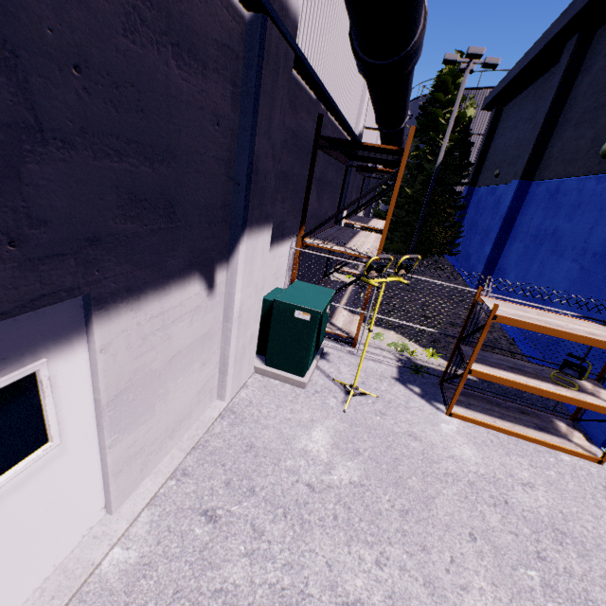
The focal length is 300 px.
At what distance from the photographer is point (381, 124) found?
9.62 meters

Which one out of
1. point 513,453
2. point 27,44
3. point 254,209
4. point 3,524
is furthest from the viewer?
point 513,453

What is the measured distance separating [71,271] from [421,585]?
428 cm

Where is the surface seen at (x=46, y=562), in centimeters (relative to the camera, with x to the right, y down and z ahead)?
(-218, 221, 258)

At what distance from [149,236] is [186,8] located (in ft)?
5.84

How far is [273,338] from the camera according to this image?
560 centimetres

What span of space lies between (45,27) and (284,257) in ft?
16.5

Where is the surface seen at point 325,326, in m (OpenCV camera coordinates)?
(0.47, 0.49, 6.40)

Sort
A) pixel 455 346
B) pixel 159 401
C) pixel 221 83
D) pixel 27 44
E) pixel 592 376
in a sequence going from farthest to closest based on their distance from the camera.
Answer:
pixel 592 376 → pixel 455 346 → pixel 159 401 → pixel 221 83 → pixel 27 44

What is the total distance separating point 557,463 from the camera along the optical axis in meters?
5.00

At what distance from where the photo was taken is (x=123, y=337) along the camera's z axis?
2.63 metres

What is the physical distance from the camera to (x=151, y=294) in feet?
9.25

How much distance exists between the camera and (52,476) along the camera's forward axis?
240 centimetres

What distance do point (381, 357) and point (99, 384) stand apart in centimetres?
594

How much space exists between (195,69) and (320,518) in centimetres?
476

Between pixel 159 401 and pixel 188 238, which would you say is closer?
pixel 188 238

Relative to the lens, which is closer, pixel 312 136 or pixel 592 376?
pixel 312 136

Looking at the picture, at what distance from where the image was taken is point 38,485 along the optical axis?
230cm

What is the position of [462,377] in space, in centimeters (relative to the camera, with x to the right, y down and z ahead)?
(281, 131, 534)

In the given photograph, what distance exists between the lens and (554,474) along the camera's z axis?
4.77 meters

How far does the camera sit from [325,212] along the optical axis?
9.25 metres

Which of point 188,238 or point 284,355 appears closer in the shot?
point 188,238

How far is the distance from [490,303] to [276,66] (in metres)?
4.94
